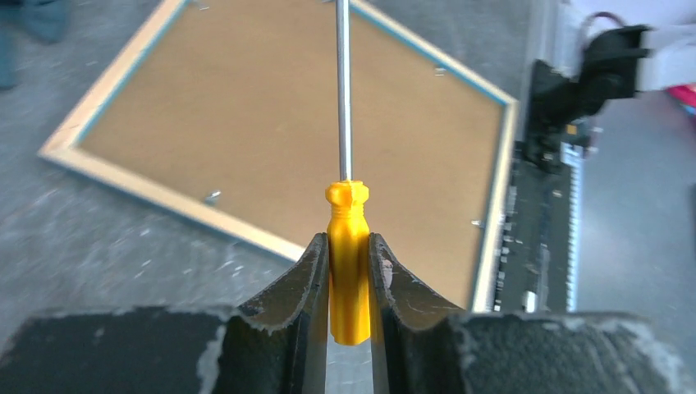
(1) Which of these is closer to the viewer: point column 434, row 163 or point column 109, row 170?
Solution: Point column 109, row 170 is closer.
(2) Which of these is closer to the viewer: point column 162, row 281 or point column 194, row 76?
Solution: Point column 162, row 281 is closer.
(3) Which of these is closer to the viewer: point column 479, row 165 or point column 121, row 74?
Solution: Point column 121, row 74 is closer.
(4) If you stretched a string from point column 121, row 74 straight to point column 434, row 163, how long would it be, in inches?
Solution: About 13.2 in.
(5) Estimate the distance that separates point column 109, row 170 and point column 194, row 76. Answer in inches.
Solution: About 4.7 in.
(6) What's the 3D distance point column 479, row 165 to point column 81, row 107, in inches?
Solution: Straight line: 16.8 in.
